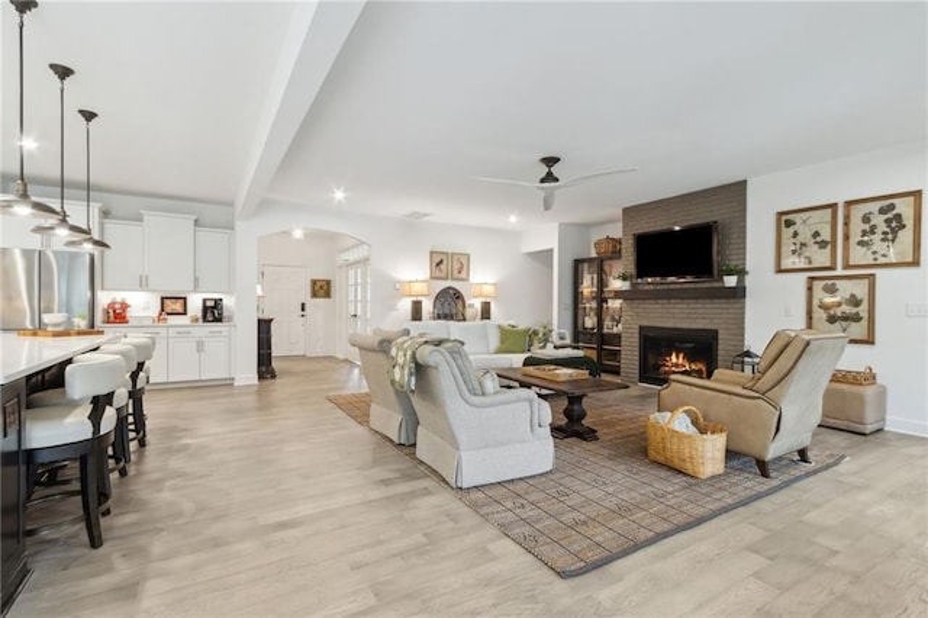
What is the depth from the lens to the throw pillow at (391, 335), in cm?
406.6
